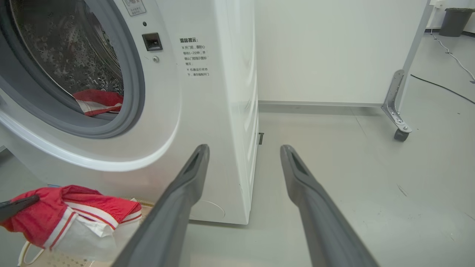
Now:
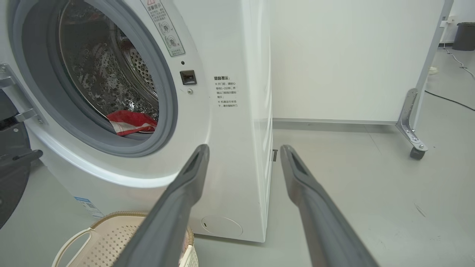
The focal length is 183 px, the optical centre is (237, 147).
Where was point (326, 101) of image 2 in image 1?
[312, 83]
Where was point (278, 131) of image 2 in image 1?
[265, 115]
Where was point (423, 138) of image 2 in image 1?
[408, 120]
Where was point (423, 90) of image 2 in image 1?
[409, 73]
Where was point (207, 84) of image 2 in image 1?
[173, 48]
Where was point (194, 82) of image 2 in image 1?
[159, 47]
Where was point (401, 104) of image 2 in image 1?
[387, 85]
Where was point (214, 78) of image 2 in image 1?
[180, 40]
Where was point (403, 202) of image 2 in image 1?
[386, 183]
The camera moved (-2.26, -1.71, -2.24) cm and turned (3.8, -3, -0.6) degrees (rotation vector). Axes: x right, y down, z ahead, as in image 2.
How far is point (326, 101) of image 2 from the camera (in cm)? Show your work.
Same point in image 1: (312, 83)
Lens distortion: small
With the camera's turn undone = (312, 83) rotated by (-3.8, 3, 0.6) degrees = (322, 96)
Disparity in y = 96 - 101 = -5 px, too small to triangulate
Depth by eye: about 77.4 cm
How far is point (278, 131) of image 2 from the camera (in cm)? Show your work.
Same point in image 1: (265, 115)
Lens distortion: small
With the camera's turn undone = (265, 115) rotated by (-3.8, 3, 0.6) degrees = (275, 127)
Disparity in y = 127 - 131 = -4 px, too small to triangulate
Depth by eye: about 94.5 cm
